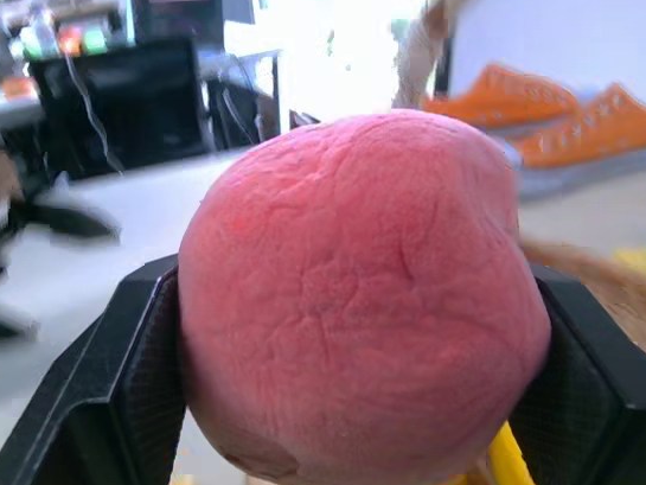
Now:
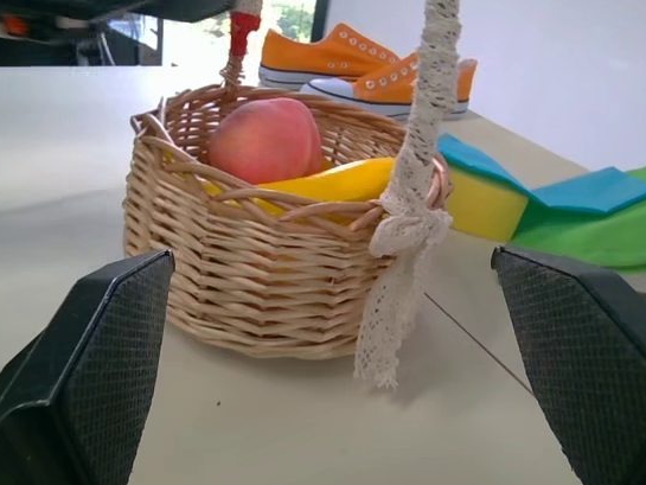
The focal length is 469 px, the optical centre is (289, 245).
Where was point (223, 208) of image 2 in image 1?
out of view
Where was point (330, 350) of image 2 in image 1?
out of view
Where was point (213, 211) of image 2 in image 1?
out of view
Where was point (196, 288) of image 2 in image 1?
out of view
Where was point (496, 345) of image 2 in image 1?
out of view
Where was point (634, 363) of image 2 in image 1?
on the gripper
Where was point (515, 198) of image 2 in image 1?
out of view
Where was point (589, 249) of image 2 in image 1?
out of view
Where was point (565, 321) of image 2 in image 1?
on the gripper
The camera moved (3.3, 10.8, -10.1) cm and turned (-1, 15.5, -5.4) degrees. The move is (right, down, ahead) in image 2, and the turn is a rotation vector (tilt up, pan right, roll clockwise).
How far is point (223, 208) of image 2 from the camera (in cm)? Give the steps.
In image 1: out of view, so can't triangulate
Estimated depth: about 21.9 cm
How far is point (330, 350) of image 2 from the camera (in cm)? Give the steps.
In image 1: out of view, so can't triangulate
Estimated depth: about 26.2 cm
